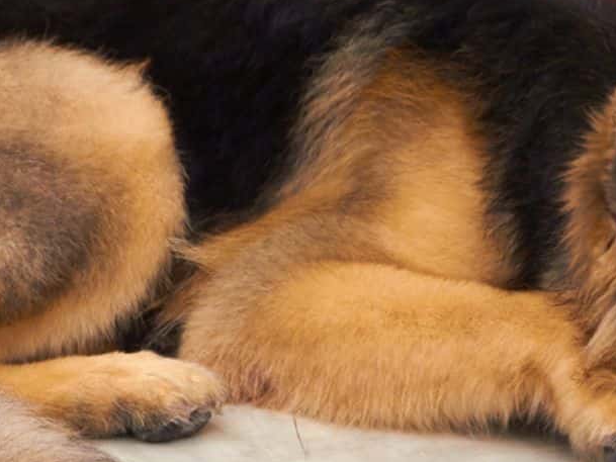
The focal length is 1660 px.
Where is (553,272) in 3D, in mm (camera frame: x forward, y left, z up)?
(3047, -452, -76)

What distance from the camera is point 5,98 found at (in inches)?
123

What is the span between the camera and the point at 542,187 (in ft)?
10.1

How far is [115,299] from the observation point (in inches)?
125

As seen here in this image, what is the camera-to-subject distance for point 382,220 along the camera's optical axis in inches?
126

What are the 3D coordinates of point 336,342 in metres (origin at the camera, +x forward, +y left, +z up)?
(3.07, -0.05, -0.21)

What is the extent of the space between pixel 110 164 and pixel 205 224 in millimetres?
254

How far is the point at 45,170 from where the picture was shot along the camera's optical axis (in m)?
3.08

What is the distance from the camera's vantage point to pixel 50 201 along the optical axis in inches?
120

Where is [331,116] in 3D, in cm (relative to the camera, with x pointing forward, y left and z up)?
(329, -5, 23)

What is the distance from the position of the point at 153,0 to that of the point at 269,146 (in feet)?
1.24

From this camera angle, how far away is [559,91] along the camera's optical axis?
124 inches

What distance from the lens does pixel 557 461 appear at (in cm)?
300

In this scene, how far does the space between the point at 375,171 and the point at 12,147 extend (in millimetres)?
702

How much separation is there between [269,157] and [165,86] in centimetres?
25

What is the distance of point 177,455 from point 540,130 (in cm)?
92

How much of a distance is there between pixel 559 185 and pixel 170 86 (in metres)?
0.80

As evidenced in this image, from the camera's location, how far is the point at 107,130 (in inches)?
124
